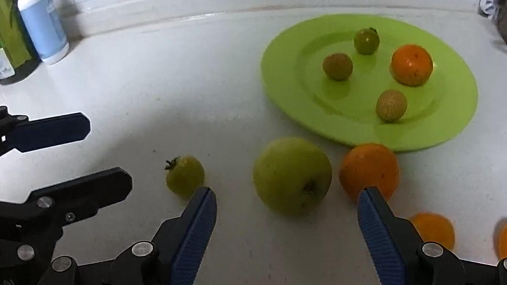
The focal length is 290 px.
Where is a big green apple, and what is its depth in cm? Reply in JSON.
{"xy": [292, 175], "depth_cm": 16.6}
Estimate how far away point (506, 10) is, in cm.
34.0
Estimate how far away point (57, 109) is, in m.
0.284
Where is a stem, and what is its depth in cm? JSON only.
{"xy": [172, 164], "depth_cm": 19.4}
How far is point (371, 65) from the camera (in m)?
0.304
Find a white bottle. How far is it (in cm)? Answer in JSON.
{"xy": [42, 22], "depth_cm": 31.9}
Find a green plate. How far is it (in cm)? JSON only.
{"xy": [282, 80], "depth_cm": 27.2}
